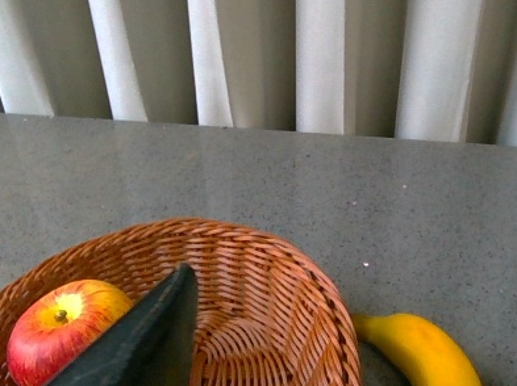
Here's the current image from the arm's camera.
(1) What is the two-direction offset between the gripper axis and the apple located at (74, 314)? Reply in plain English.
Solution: Move the gripper 14.5 cm left and 15.7 cm down.
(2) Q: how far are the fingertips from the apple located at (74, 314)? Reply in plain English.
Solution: It's 25.9 cm.
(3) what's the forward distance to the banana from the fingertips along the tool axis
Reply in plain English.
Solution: Around 15.1 cm forward.
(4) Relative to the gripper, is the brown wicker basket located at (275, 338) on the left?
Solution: yes
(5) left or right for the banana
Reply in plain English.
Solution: Right!
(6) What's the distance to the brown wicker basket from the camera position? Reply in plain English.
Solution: Close to 36.9 cm.
